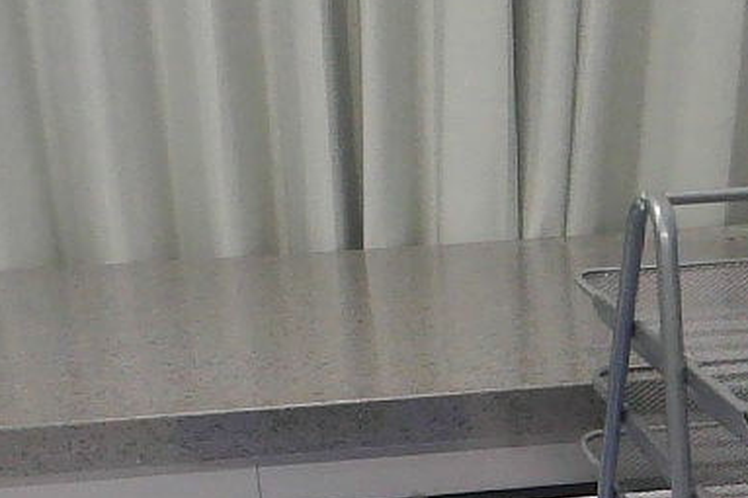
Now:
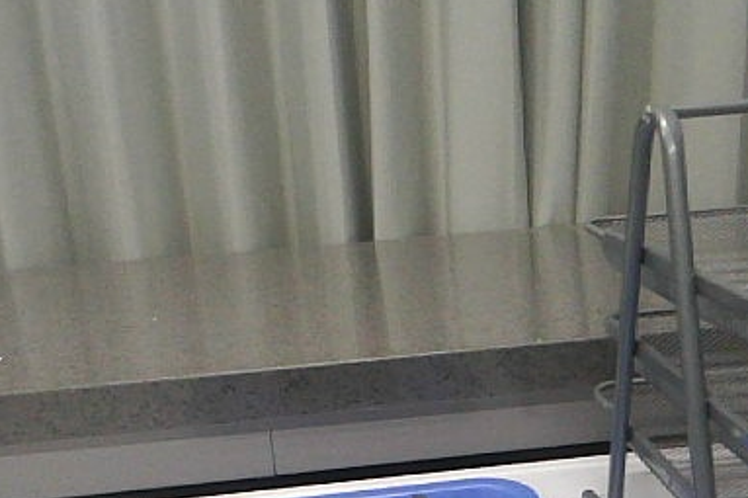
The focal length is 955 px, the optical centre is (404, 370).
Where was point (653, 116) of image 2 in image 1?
[647, 202]
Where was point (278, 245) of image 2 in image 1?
[267, 252]
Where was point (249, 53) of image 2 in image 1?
[241, 60]
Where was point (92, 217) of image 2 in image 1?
[80, 221]
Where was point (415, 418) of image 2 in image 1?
[401, 458]
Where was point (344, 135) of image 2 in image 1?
[336, 145]
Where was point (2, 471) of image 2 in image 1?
out of view
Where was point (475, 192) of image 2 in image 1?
[466, 205]
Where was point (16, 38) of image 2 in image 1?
[5, 38]
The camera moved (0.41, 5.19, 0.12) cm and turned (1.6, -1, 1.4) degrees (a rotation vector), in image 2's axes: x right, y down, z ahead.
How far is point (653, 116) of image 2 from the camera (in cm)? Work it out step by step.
Match in image 1: (647, 202)
Lens distortion: small
Corrected for the turn = (647, 202) rotated by (-1.6, 1, -1.4) degrees = (660, 223)
Parallax in y = 223 - 116 = 107 px
Pixels from centre = 223 - 370 = -147 px
Depth = (focal length · move down - pixels from centre · move ahead) / parallax = (955 · 5.19 - (-147) · 0.12) / 107 = (4956.45 - (-17.64)) / 107 = 4974.09 / 107 = 46.5 cm
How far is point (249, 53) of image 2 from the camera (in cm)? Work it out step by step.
Match in image 1: (241, 60)
Lens distortion: small
Corrected for the turn = (241, 60) rotated by (-1.6, 1, -1.4) degrees = (252, 94)
Parallax in y = 94 - 53 = 41 px
Pixels from centre = 94 - 370 = -276 px
Depth = (focal length · move down - pixels from centre · move ahead) / parallax = (955 · 5.19 - (-276) · 0.12) / 41 = (4956.45 - (-33.12)) / 41 = 4989.57 / 41 = 121.7 cm
